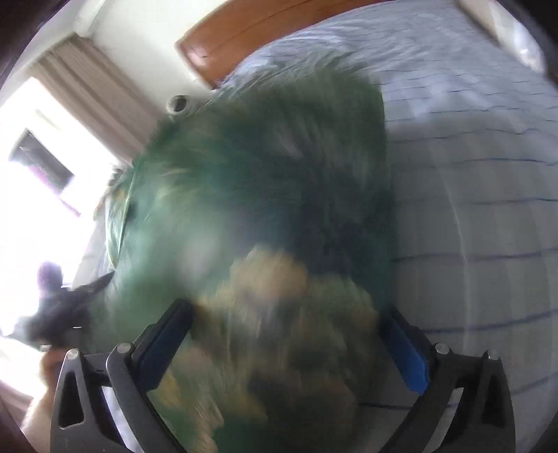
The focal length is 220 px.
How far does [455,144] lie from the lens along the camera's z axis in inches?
5.98

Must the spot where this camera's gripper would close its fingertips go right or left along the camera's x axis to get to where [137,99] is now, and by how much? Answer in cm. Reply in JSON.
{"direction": "left", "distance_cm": 132.8}

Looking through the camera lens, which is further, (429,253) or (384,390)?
(429,253)

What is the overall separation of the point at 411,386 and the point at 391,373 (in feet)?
0.187

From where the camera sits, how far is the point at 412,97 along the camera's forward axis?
26.2 centimetres

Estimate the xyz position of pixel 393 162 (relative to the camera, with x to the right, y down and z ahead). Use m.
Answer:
(0.117, -0.080, 0.195)

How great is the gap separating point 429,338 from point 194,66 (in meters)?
1.813

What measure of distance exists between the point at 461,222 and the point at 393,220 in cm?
6.2

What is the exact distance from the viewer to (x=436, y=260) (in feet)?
0.425

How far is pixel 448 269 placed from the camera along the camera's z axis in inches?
4.72

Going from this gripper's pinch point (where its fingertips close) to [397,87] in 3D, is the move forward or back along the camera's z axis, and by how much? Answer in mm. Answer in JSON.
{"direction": "forward", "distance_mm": 167}

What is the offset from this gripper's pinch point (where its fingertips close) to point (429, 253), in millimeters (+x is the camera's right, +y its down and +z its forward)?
(111, -25, 7)

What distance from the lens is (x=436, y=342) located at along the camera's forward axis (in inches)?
3.92

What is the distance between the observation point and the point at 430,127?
7.59 inches

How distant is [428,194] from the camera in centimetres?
15.4

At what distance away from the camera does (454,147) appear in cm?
15.0

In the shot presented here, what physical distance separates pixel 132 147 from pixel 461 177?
6.541 ft

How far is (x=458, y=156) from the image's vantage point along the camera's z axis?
0.471ft

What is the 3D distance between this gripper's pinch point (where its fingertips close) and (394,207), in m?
0.125

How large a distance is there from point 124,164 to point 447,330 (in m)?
2.023

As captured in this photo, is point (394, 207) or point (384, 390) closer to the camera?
point (384, 390)

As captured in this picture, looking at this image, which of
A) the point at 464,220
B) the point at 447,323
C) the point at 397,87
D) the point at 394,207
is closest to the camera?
the point at 447,323

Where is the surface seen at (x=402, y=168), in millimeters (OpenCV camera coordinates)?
(121, -70, 183)

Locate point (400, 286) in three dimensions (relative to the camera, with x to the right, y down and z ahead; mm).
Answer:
(87, 36, 139)

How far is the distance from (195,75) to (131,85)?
27.03 inches

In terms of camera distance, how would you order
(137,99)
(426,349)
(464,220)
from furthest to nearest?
(137,99) → (464,220) → (426,349)
